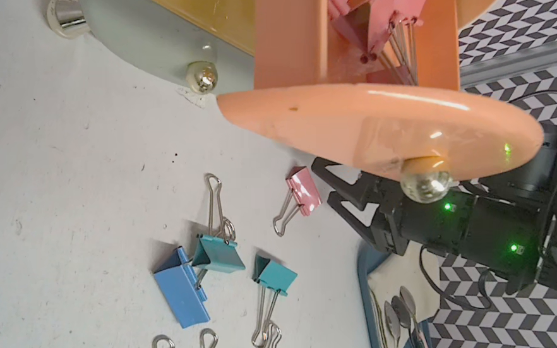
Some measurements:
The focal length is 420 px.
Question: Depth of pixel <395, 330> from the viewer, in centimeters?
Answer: I'd estimate 66.8 cm.

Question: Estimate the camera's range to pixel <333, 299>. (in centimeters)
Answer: Its depth is about 55.9 cm.

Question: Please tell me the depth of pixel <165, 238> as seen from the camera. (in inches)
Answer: Maybe 13.1 in.

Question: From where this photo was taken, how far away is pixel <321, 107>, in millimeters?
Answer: 135 mm from the camera.

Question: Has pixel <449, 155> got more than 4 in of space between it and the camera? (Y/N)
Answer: Y

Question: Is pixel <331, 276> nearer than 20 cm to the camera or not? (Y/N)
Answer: N

